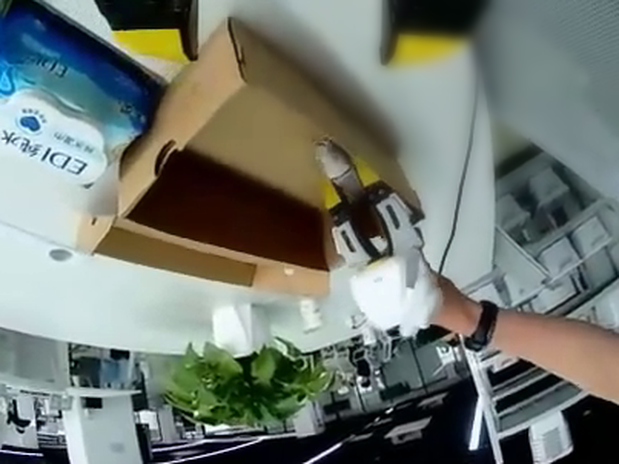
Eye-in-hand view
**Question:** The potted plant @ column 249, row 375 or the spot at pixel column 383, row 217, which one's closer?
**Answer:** the spot at pixel column 383, row 217

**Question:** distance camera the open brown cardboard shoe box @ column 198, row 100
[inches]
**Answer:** 7 inches

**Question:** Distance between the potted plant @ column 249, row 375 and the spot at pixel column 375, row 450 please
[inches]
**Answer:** 211 inches

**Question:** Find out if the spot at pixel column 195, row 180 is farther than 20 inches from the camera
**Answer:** no

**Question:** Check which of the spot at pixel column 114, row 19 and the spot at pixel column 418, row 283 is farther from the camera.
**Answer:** the spot at pixel column 418, row 283

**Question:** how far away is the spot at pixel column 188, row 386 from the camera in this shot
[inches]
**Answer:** 24 inches

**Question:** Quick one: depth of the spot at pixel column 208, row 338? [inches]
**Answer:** 40 inches

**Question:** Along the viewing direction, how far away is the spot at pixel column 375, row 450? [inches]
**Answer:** 179 inches

